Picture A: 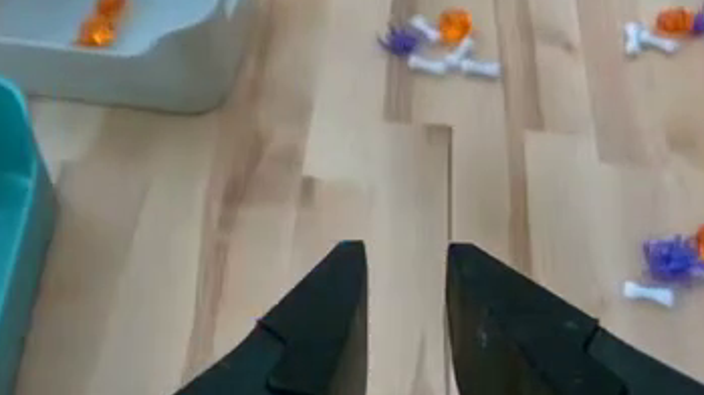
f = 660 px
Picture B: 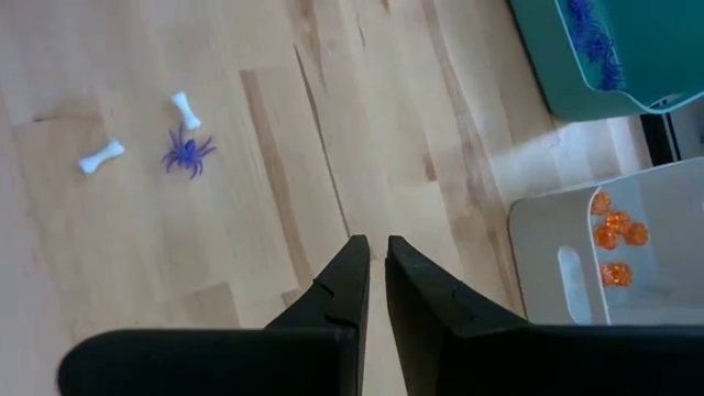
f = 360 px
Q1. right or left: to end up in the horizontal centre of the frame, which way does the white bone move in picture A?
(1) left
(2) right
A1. 1

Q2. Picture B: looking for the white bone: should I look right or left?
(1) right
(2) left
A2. 2

